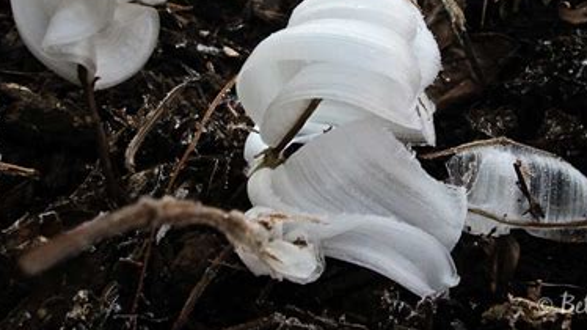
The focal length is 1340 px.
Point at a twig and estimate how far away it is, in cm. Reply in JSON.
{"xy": [138, 222], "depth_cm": 31.1}
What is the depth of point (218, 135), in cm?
46.5
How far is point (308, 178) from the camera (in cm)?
39.5
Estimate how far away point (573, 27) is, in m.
0.506
